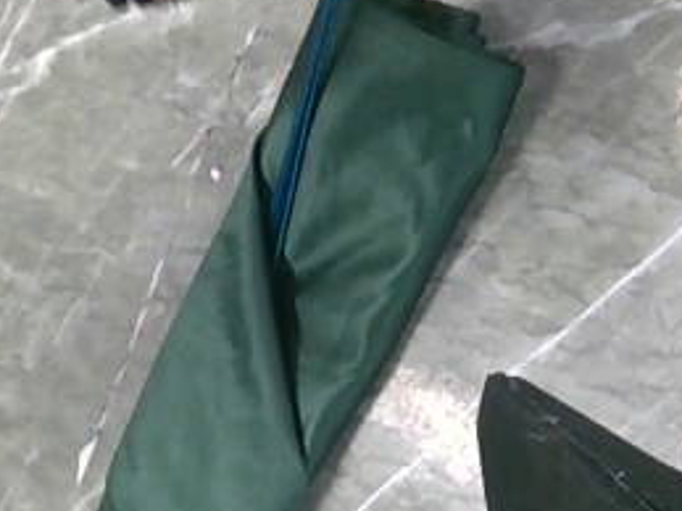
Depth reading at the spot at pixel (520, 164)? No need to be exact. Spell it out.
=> Fourteen inches.
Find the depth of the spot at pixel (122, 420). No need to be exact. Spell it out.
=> Seventeen inches.
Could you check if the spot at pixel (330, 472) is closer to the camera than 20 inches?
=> Yes.
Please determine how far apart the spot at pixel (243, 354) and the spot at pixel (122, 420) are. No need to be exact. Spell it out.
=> Three inches.
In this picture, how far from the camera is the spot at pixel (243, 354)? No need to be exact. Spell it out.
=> Fifteen inches.
